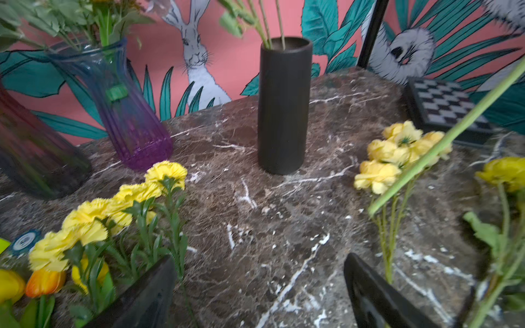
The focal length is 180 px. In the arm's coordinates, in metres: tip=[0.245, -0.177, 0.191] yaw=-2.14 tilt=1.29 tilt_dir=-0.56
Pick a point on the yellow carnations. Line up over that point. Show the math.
Yellow carnations: at (94, 210)
Where the gripper would land: (261, 324)
Gap right in the image ≈ -0.248 m
Gap up in the image ≈ 0.117 m
Image right, in the arm's axes = (cos(yaw), sin(yaw)) = (cos(-2.14), sin(-2.14)) = (-0.539, -0.842)
Image up, in the arm's axes = (-sin(yaw), cos(yaw)) = (0.842, -0.539)
Move = gap right × image right + gap up × image up = -0.248 × (-0.539, -0.842) + 0.117 × (0.842, -0.539) = (0.232, 0.146) m
Target = tip + move = (0.245, -0.177) + (0.232, 0.146) = (0.477, -0.031) m
Length of the move = √(0.232² + 0.146²) = 0.274 m
Lined up before moving (within 0.02 m)? 0.274 ≥ 0.02, so no
